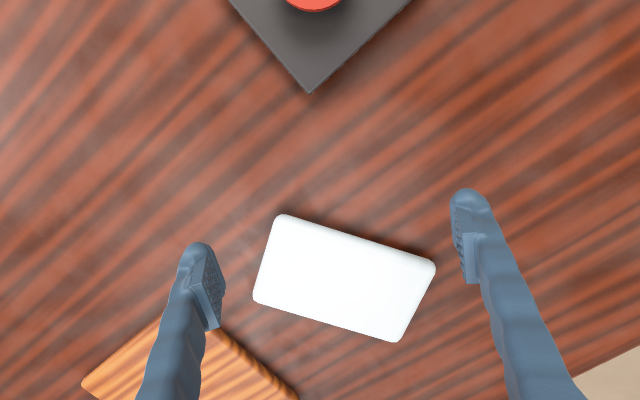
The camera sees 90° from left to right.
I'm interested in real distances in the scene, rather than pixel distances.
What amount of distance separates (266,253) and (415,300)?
11.2 centimetres

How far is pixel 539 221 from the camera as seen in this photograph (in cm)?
22.2

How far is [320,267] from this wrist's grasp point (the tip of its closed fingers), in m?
0.057

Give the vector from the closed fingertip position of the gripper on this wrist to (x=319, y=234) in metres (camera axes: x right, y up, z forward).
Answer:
(-0.007, -0.001, 0.043)

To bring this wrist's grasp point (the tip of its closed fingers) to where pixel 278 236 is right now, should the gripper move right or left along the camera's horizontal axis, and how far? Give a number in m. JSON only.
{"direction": "left", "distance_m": 0.034}

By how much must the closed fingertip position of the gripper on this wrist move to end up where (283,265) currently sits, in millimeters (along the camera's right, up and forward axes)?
(-32, -24, 51)

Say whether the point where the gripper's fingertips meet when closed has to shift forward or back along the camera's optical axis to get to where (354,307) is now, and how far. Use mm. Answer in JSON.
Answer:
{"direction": "forward", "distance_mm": 61}

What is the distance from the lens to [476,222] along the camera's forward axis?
135mm

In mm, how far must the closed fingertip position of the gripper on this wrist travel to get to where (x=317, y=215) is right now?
54

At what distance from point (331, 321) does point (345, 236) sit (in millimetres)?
69

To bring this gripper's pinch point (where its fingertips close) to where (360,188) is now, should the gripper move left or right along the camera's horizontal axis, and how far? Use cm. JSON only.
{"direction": "right", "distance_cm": 2.1}

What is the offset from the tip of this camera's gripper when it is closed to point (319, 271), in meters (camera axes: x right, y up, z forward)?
(-0.007, -0.028, 0.052)

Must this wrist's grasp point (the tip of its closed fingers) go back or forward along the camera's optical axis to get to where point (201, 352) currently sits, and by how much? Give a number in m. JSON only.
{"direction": "back", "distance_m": 0.048}

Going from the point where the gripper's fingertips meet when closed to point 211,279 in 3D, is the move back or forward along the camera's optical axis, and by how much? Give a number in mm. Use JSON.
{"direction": "back", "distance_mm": 19}

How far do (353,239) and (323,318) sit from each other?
67 mm

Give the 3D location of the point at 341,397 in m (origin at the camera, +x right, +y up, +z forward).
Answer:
(0.019, -0.175, 0.286)

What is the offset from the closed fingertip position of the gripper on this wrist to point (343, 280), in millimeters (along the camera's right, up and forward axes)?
(10, -35, 53)

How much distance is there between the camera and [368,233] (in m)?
0.231

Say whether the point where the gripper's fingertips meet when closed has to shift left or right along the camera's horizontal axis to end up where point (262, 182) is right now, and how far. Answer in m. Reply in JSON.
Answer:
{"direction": "left", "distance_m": 0.046}

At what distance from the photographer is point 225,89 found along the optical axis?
0.662 ft
